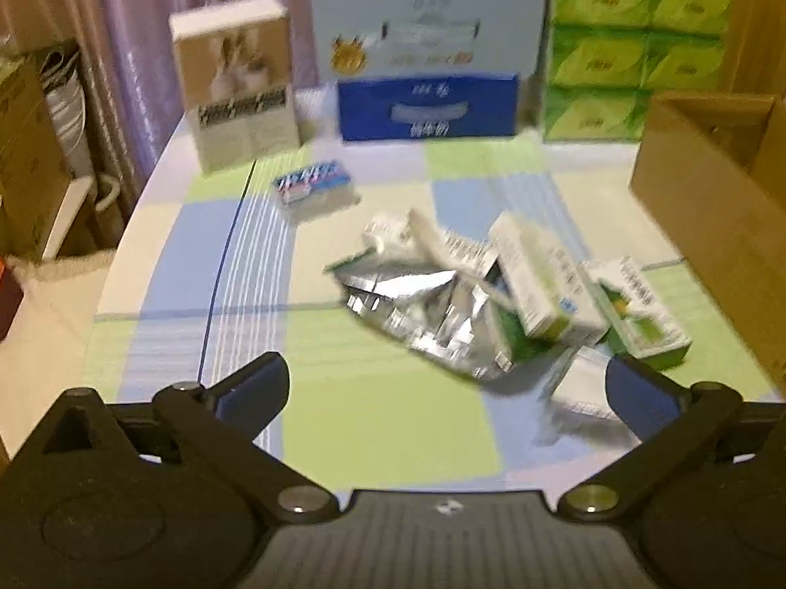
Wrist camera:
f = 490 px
A gripper closing on the small blue-topped pack needs an opening of about 3.2 inches.
Ranking the cardboard box at [770, 211] and the small blue-topped pack by depth, the farther comes out as the small blue-topped pack.
